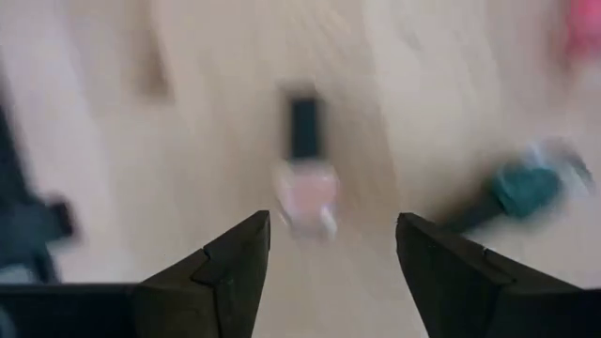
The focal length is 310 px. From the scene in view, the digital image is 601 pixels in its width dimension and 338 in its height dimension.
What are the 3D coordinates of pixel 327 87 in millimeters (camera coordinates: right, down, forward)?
(11, -36, 132)

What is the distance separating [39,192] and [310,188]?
150 millimetres

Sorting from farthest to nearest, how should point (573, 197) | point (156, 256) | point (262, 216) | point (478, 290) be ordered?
point (156, 256) > point (573, 197) > point (262, 216) > point (478, 290)

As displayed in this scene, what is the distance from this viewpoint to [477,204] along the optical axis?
0.126 meters

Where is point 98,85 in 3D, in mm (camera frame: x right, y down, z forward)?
(-102, -43, 151)

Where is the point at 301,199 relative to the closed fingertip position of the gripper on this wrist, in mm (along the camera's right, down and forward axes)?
(-10, -5, 31)

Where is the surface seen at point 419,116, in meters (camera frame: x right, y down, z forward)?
(0.049, -0.023, 0.127)

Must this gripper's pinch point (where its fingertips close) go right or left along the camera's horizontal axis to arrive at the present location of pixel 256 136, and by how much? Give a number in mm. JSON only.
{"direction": "left", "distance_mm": 31}

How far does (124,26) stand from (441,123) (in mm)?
153

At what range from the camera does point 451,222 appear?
0.421 ft

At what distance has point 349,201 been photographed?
0.449 ft

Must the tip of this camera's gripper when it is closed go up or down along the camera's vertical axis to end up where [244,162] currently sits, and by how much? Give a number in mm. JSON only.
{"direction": "up", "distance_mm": 22}

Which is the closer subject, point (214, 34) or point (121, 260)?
point (214, 34)

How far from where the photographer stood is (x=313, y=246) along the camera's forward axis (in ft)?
0.467

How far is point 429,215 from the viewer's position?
0.431 ft

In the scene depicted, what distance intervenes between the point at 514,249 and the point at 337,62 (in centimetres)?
10.9

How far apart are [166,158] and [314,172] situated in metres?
0.074

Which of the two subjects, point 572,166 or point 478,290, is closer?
point 478,290

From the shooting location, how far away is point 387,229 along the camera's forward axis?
13.5 centimetres

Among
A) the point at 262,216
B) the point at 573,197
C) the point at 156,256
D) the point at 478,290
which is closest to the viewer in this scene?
the point at 478,290

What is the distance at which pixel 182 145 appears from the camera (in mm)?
148

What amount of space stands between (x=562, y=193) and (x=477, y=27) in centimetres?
7.5

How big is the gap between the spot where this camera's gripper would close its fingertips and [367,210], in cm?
3.3

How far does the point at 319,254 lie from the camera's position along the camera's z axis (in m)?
0.142

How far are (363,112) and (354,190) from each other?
3.4 centimetres

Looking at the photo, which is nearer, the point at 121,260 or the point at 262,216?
the point at 262,216

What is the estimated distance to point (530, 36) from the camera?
117 mm
